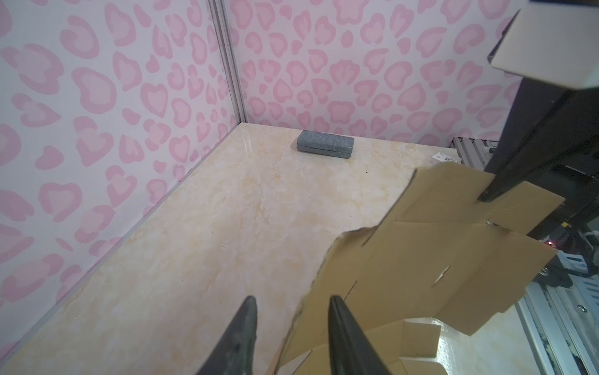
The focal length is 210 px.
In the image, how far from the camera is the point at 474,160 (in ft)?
1.826

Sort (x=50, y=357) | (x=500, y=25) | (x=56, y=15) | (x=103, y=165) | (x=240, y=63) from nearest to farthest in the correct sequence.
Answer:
(x=50, y=357), (x=56, y=15), (x=103, y=165), (x=500, y=25), (x=240, y=63)

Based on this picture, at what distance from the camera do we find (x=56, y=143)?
13.77 inches

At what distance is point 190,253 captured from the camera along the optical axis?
0.415m

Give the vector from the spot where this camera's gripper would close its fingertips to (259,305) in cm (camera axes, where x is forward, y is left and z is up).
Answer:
(24.7, 5.2, -12.9)

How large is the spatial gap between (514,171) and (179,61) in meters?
0.665

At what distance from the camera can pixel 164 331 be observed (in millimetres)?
324

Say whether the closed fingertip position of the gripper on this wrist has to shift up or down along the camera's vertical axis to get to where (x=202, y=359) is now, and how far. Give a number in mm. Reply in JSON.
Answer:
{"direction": "down", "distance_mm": 177}

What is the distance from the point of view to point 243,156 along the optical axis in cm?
63.8

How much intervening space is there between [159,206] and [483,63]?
0.870 m

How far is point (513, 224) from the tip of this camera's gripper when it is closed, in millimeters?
239

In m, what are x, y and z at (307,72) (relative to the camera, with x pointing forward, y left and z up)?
(0.668, -0.050, 0.341)

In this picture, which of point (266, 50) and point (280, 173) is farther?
point (266, 50)

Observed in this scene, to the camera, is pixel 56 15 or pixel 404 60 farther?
pixel 404 60

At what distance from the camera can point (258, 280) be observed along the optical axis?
37.0cm

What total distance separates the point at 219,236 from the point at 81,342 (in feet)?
0.799

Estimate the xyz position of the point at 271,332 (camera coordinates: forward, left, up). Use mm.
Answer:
(314, 30, -203)

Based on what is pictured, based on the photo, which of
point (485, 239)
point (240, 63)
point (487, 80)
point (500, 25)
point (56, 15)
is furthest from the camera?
point (240, 63)

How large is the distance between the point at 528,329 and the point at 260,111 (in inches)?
32.22

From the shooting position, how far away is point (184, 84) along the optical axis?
0.567 m

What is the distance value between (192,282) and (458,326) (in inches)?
16.41

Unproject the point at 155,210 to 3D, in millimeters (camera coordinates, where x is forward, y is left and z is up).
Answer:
(501, 325, -52)

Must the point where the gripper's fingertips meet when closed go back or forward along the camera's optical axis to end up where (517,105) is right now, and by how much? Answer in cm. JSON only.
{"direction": "forward", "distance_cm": 3.6}

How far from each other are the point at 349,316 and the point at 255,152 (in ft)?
1.980

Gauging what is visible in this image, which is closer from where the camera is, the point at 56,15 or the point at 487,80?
the point at 56,15

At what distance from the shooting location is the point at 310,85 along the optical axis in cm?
68.8

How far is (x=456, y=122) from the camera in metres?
0.623
